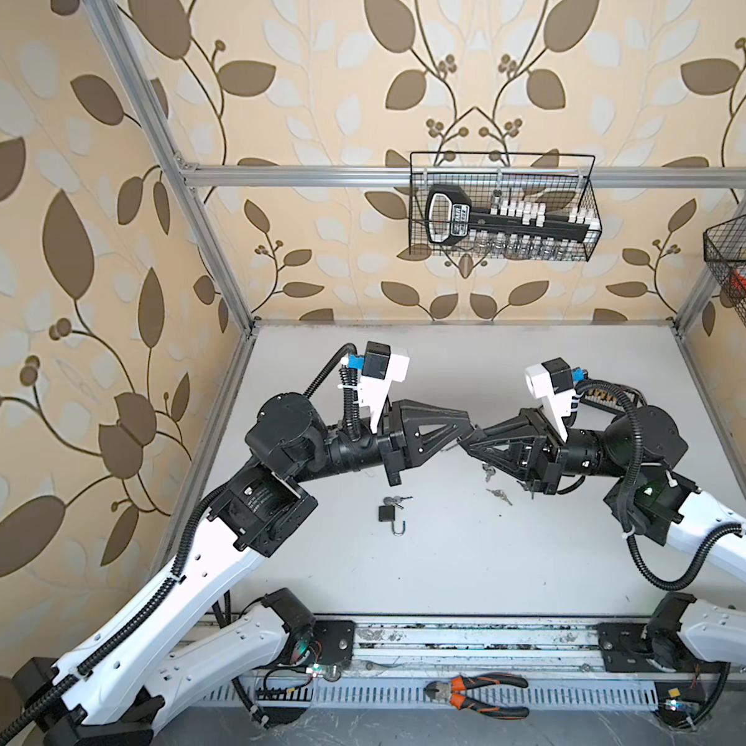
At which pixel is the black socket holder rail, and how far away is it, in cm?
(451, 219), 86.0 cm
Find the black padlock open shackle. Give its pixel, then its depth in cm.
(385, 513), 89.7 cm
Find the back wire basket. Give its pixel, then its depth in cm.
(490, 204), 82.9 cm
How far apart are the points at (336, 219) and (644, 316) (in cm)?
84.6
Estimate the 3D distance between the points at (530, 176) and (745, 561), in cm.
74.9
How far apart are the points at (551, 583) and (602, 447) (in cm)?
39.7
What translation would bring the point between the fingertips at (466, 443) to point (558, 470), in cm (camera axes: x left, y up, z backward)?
-10.0, -2.6, 2.8
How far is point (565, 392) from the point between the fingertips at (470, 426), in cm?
11.5
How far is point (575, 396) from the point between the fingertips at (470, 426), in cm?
12.8
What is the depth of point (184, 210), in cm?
98.2
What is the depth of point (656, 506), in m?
0.53
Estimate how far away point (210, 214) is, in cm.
102.8
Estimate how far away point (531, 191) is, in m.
0.95
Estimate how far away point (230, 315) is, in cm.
121.0
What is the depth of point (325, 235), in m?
1.06
